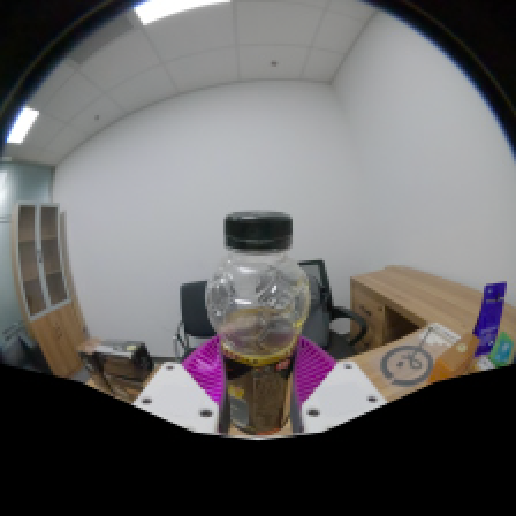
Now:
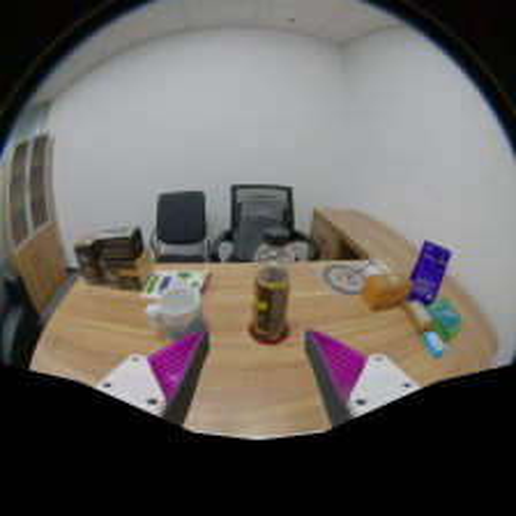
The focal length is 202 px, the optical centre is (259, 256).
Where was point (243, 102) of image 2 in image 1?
[252, 173]
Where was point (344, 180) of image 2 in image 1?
[373, 236]
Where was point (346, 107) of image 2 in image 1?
[356, 153]
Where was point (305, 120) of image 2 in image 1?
[320, 181]
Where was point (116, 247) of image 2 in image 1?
[117, 365]
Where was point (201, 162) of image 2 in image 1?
[221, 246]
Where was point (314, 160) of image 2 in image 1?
[339, 222]
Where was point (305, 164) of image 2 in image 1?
[330, 230]
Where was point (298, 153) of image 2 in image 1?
[321, 219]
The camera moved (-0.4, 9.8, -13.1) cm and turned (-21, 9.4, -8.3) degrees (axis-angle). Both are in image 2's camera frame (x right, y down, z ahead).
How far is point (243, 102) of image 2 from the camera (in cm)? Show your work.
In image 1: (252, 173)
Lens distortion: too large to triangulate
Depth ≈ 126.1 cm
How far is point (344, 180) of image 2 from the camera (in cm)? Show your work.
In image 1: (373, 236)
Lens distortion: too large to triangulate
Depth ≈ 168.6 cm
